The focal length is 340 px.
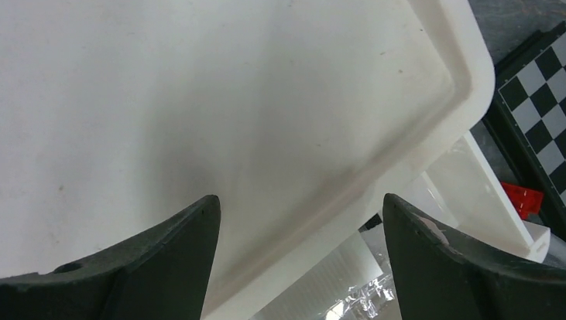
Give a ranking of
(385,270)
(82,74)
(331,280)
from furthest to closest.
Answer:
(385,270), (331,280), (82,74)

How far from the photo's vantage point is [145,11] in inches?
5.68

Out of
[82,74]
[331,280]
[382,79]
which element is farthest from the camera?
[331,280]

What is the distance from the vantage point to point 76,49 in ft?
0.460

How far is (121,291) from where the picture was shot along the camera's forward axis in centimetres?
6.9

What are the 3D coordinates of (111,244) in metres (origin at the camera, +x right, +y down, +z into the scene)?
(-0.073, 0.036, 0.147)

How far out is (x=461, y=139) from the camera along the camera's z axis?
0.628 feet

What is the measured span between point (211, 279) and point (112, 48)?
109mm

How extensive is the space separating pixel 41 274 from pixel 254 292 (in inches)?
3.44

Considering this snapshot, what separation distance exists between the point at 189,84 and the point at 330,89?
6.5cm

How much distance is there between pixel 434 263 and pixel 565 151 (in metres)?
0.495

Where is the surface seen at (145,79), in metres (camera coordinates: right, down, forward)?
(-0.059, -0.035, 0.146)

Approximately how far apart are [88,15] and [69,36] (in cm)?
1.1

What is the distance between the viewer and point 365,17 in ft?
0.531

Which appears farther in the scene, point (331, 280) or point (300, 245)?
point (331, 280)

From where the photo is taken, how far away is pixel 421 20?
0.541ft

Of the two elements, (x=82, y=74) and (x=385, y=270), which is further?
(x=385, y=270)

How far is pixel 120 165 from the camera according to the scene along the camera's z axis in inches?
5.75

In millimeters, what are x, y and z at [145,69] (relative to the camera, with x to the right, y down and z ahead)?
(-58, -39, 146)

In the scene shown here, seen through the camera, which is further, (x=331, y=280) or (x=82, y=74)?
(x=331, y=280)

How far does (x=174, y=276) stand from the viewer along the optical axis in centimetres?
9.6

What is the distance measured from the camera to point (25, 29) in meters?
0.136

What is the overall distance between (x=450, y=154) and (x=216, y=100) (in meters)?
0.151
